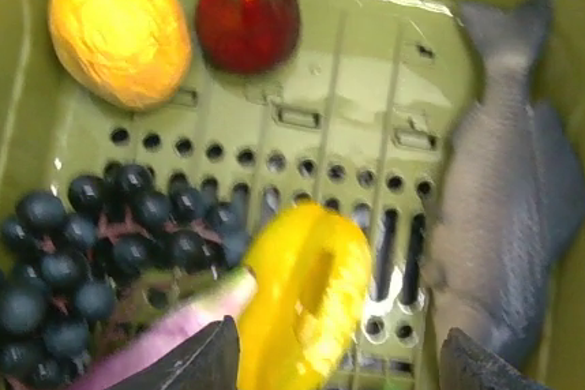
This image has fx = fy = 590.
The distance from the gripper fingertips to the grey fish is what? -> About 0.154 m straight-line.
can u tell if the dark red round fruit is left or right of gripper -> Left.
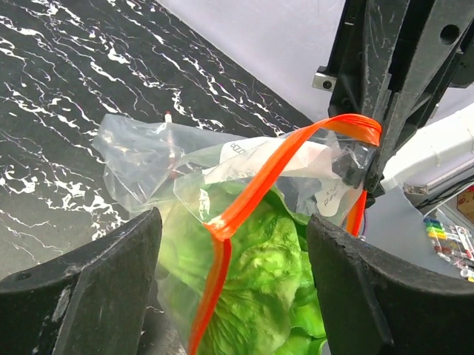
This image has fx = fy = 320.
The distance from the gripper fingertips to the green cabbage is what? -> About 0.059 m straight-line.
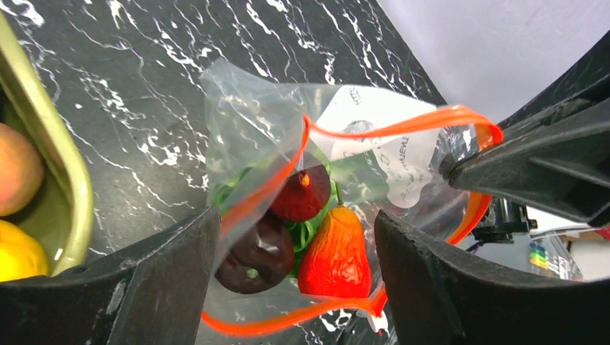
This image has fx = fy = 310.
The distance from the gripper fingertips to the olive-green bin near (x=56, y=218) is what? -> About 0.243 m straight-line.
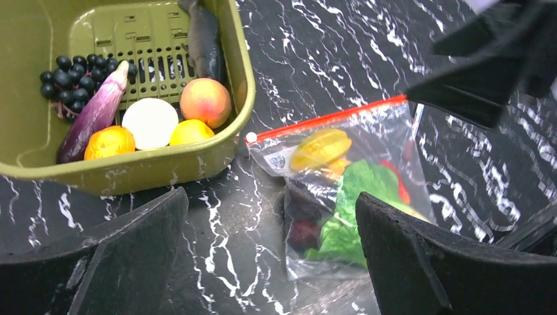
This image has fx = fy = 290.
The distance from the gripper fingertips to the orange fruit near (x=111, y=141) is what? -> About 0.285 m straight-line.
